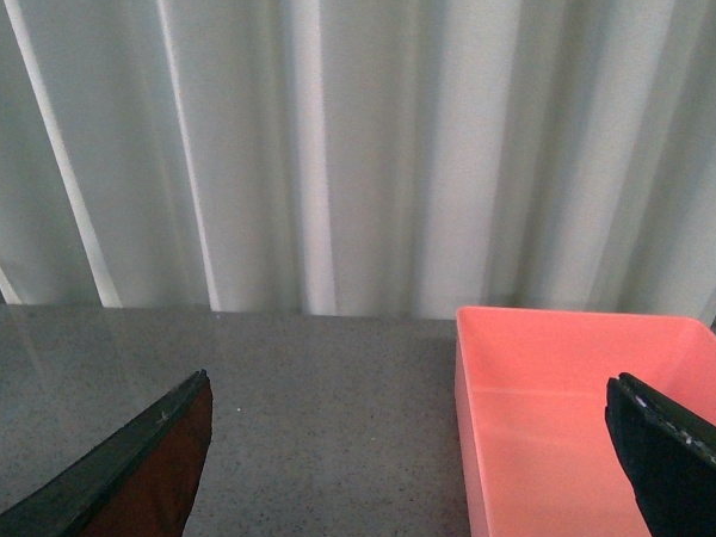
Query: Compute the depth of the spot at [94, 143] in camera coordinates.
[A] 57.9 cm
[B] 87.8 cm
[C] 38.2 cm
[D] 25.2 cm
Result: A
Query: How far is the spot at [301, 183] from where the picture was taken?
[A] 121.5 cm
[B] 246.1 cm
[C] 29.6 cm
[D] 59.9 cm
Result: D
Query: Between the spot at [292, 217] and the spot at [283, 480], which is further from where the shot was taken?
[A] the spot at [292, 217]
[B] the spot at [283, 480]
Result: A
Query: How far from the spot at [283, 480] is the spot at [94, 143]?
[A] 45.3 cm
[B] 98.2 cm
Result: A
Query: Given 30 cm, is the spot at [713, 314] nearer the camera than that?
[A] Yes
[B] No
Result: B
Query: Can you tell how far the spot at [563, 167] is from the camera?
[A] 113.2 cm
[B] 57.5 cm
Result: B
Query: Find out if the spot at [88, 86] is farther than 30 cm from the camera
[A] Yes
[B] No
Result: A
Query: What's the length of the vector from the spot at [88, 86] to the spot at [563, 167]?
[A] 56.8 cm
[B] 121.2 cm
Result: A
